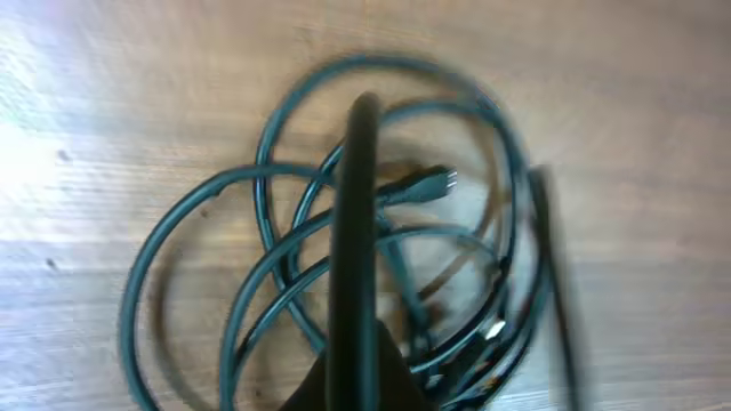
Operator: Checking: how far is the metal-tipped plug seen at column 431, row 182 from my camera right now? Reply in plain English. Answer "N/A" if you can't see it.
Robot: The range from the camera to the metal-tipped plug seen at column 431, row 182 is 6.8 inches.
